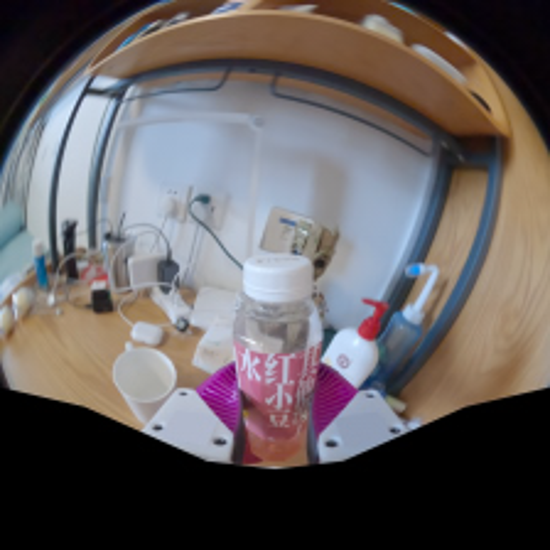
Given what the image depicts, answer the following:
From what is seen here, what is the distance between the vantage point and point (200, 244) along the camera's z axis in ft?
1.538

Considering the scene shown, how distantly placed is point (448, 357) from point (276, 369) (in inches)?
13.13

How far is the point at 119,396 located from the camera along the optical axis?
199mm

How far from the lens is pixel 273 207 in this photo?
38.5cm

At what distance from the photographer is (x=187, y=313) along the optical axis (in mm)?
377

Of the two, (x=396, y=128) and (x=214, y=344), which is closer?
(x=214, y=344)

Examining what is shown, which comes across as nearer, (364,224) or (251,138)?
(251,138)

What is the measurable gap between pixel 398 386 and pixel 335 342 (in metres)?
0.199

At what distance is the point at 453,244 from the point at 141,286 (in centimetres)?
63.4

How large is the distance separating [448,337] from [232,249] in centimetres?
46.9

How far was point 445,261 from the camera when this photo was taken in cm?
31.7

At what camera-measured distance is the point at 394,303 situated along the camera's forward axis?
1.430ft

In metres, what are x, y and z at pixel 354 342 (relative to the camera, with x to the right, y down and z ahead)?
(0.103, 0.089, 0.257)

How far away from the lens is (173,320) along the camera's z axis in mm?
366

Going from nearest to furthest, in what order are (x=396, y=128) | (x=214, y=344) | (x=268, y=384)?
(x=268, y=384)
(x=214, y=344)
(x=396, y=128)

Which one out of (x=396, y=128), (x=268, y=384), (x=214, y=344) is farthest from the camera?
(x=396, y=128)

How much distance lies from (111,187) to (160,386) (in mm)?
538

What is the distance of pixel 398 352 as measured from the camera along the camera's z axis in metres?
0.316

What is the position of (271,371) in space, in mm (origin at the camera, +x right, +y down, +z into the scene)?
(-2, 46, 95)

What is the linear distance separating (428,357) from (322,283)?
0.928ft

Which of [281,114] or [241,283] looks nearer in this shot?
[281,114]

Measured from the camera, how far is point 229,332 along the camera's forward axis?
12.09 inches

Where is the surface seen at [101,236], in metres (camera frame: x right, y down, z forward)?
(-0.523, -0.113, 0.477)
